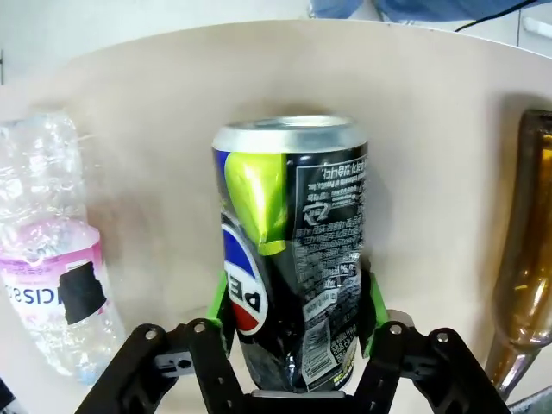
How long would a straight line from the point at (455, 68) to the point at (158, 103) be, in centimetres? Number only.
13.2
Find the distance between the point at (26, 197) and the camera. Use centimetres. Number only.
10.1
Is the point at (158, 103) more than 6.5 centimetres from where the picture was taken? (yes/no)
yes
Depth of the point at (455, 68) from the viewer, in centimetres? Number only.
11.2
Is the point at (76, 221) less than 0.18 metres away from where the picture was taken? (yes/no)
yes
